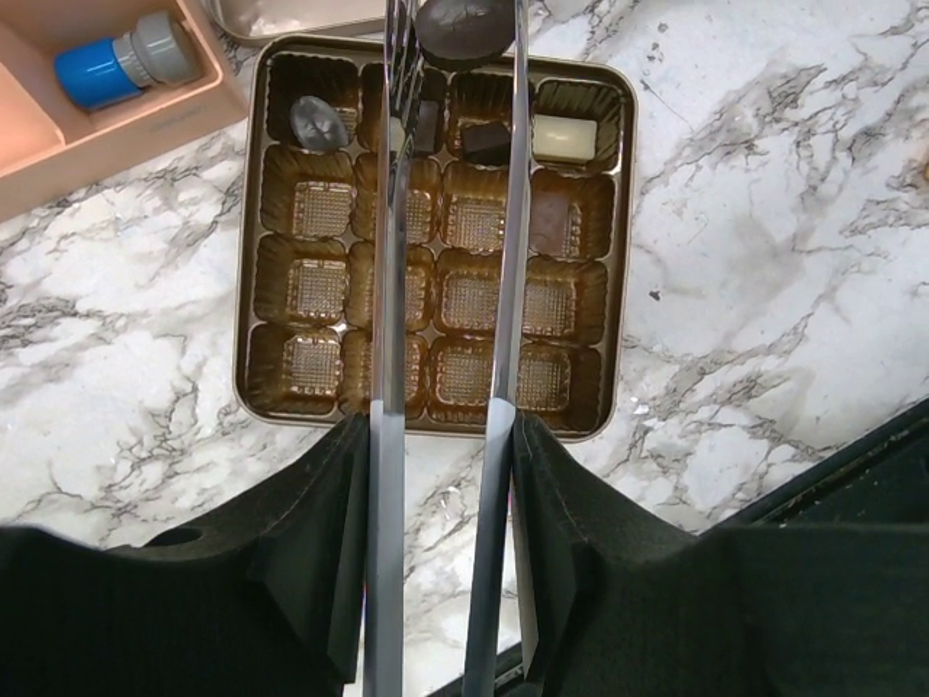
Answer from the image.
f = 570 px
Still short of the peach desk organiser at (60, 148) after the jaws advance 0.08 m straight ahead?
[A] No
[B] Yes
B

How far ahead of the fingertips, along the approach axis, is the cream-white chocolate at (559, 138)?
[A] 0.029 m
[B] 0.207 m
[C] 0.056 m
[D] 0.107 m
B

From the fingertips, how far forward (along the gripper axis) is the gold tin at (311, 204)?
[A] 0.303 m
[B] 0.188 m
B

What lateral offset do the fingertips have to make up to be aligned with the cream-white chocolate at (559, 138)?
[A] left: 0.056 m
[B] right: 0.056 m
B

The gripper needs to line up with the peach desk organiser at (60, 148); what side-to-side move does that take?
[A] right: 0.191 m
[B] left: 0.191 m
B

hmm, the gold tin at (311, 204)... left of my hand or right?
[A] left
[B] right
A

